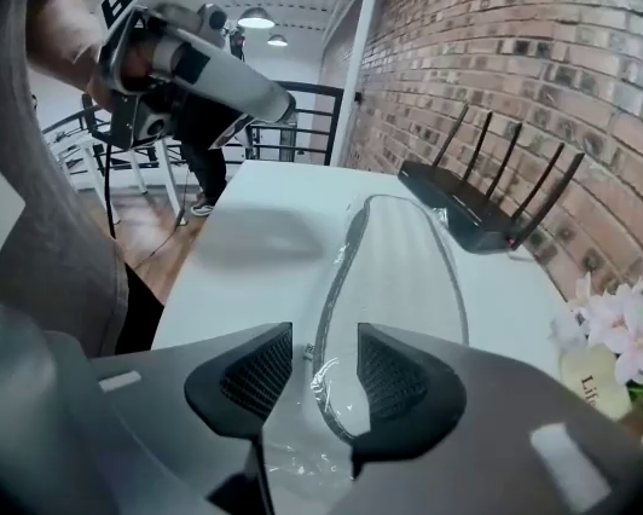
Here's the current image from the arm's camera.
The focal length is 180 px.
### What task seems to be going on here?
Gripping a plastic-wrapped item on a table

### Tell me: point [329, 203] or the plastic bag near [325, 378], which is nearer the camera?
plastic bag near [325, 378]

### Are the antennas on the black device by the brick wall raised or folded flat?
The antennas are raised.

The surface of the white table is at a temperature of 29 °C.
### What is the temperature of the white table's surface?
29 °C

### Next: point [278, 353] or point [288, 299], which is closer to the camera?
point [278, 353]

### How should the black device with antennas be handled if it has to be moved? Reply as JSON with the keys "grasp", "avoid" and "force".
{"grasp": "the sides of the main body", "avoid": "pulling on the antennas", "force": "gentle but firm"}

